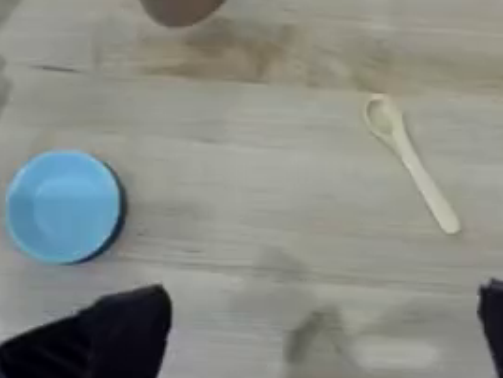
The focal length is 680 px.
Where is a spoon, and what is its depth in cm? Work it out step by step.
Location: (380, 115)
Edges: (370, 98), (459, 232)
Apparent size = sqrt((459 - 370)^2 + (232 - 98)^2) = 161 px
True size: about 11.2 cm
Distance = focal length * true size / apparent size = 680 * 11.2 / 161 = 47.3 cm
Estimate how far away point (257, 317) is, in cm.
46.3
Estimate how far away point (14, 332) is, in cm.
46.7
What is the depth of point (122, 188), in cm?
47.8
